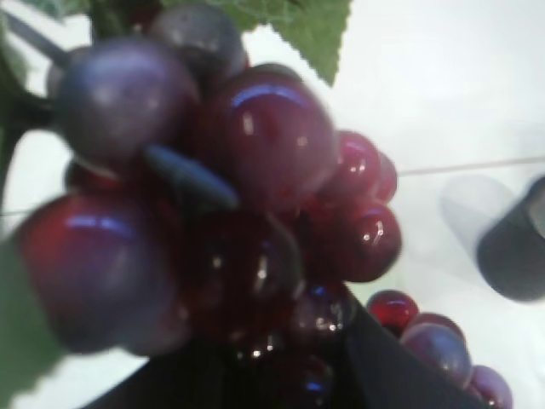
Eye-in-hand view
The surface at (x=215, y=362) lies at roughly 8 centimeters from the camera.
In camera coordinates, the surface at (x=173, y=384) has a depth of 7 centimeters.
The camera sees the surface at (x=433, y=144) at a depth of 48 centimeters.
Comparing how far the surface at (x=500, y=72) and the surface at (x=538, y=169) are from the camera, the nearer is the surface at (x=538, y=169).
The surface at (x=541, y=92) appears at a camera distance of 52 centimeters.
Relative to the camera, the surface at (x=517, y=242) sits at a depth of 36 centimeters.
